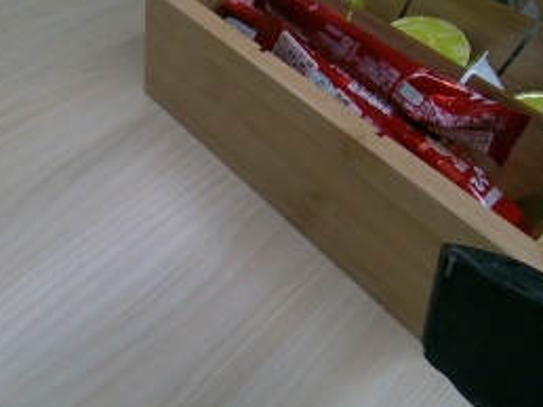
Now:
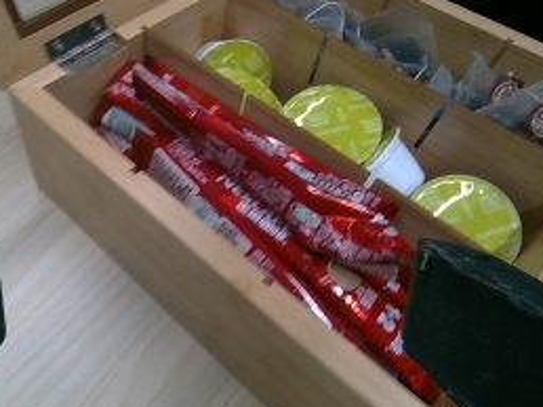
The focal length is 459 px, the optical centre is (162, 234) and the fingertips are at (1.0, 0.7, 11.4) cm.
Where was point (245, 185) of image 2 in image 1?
[355, 70]
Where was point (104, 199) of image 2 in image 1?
[226, 80]
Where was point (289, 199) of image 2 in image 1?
[396, 79]
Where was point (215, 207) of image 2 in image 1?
[332, 81]
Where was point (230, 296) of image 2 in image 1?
[344, 148]
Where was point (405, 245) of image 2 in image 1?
[503, 109]
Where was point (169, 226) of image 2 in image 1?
[294, 91]
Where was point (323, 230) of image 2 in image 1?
[425, 106]
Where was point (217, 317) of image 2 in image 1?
[322, 181]
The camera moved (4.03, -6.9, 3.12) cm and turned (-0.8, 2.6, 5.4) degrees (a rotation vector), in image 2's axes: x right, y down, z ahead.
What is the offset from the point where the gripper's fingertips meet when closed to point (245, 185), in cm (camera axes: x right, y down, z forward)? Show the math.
Same point in image 1: (355, 70)
Lens distortion: small
Corrected for the turn = (355, 70) rotated by (0.8, -2.6, -5.4) degrees = (316, 49)
Shift in y = 49 − 185 = -136 px
Pixels from centre = 49 − 234 = -185 px
Depth = (focal length × move down − pixels from centre × move ahead) / shift = (459 × (-6.9) − (-185) × 3.12) / (-136) = (-3167.1 − (-577.2)) / (-136) = -2589.9 / (-136) = 19.0 cm
Right of the camera = (x − centre x) × depth / focal length = (245 − 162) × 19.0 / 459 = 3.4 cm
Down from the camera = (y − centre y) × depth / focal length = (185 − 234) × 19.0 / 459 = -2.0 cm
From the fingertips = (right, down, depth) − fingertips = (3.4, -2.0, 19.0) − (1.0, 0.7, 11.4) = (2.4, -2.7, 7.6) cm
Would closing now pinch that exact spot? no
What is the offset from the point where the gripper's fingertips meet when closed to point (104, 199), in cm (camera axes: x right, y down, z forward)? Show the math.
Same point in image 1: (226, 80)
Lens distortion: small
Corrected for the turn = (226, 80) rotated by (0.8, -2.6, -5.4) degrees = (190, 69)
Shift in y = 69 − 199 = -130 px
Pixels from centre = 69 − 234 = -165 px
Depth = (focal length × move down − pixels from centre × move ahead) / shift = (459 × (-6.9) − (-165) × 3.12) / (-130) = (-3167.1 − (-514.8)) / (-130) = -2652.3 / (-130) = 20.4 cm
Right of the camera = (x − centre x) × depth / focal length = (104 − 162) × 20.4 / 459 = -2.6 cm
Down from the camera = (y − centre y) × depth / focal length = (199 − 234) × 20.4 / 459 = -1.6 cm
From the fingertips = (right, down, depth) − fingertips = (-2.6, -1.6, 20.4) − (1.0, 0.7, 11.4) = (-3.6, -2.3, 9.0) cm
Would closing now pinch that exact spot? no
